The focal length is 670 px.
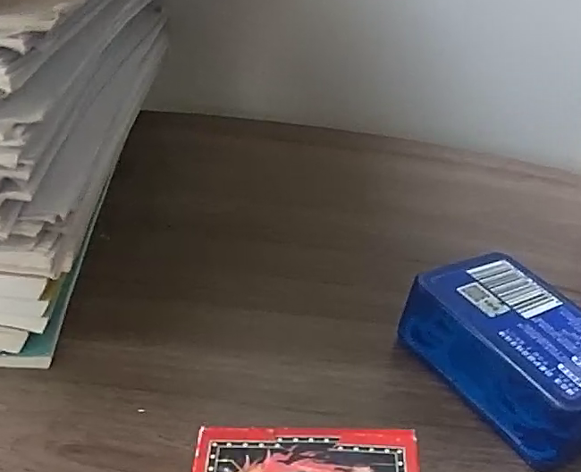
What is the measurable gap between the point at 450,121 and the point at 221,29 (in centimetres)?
17.5

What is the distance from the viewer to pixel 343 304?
0.959 ft

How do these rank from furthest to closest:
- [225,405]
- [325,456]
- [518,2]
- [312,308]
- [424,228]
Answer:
[518,2], [424,228], [312,308], [225,405], [325,456]

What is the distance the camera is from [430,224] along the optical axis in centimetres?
36.6

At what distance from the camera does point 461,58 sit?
17.77 inches

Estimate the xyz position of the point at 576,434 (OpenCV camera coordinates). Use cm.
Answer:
(10.2, 6.7, 21.4)

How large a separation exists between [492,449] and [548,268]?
0.483 feet

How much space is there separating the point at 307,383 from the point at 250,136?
0.779 feet

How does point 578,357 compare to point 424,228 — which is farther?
point 424,228

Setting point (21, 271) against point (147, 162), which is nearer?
point (21, 271)

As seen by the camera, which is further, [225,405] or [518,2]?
[518,2]

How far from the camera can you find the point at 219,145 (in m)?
0.427

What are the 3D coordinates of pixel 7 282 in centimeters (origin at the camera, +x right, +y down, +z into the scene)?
(-10.0, 1.3, 22.1)

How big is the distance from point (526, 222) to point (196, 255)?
0.199 m

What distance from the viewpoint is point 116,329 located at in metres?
0.263

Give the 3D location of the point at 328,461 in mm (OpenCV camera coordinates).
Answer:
(9, 52, 149)

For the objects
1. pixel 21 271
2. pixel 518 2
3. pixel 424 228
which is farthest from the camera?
pixel 518 2

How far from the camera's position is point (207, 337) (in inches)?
10.42

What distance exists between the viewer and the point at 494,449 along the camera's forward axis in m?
0.225

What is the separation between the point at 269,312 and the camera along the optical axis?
0.924ft

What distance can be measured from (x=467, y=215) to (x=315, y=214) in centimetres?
9.2

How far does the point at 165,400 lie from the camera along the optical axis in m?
0.231

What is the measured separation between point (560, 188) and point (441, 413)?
0.262 metres
